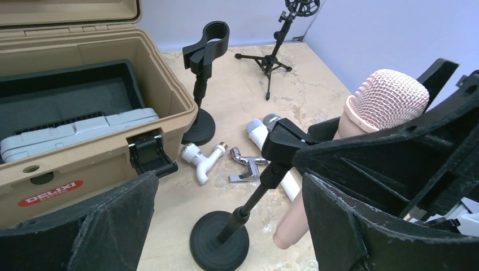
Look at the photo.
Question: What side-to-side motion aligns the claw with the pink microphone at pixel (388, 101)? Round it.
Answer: right by 4 in

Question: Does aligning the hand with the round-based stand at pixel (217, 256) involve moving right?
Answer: no

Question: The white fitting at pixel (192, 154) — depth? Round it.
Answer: 20 in

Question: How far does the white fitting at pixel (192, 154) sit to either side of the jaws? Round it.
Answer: left by 4 in

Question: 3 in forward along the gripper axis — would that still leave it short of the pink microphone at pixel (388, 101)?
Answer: no

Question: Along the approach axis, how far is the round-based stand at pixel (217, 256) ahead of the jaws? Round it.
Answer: 2 in

